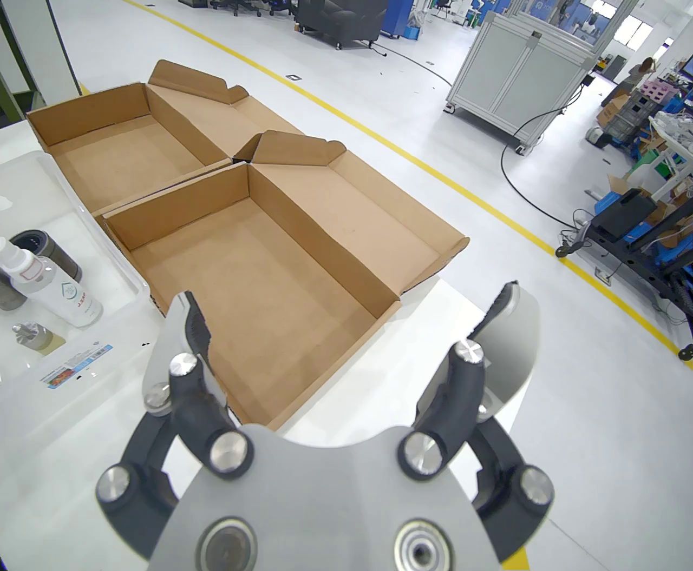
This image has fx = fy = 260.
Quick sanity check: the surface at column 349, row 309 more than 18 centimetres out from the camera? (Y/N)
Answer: Y
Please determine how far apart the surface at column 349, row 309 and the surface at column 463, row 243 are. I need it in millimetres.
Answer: approximately 267 millimetres
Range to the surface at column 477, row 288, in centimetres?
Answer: approximately 129.0 centimetres
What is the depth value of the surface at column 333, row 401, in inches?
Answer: approximately 12.1 inches
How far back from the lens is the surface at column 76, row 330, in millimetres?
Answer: approximately 298 millimetres
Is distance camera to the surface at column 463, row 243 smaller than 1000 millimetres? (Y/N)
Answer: Y
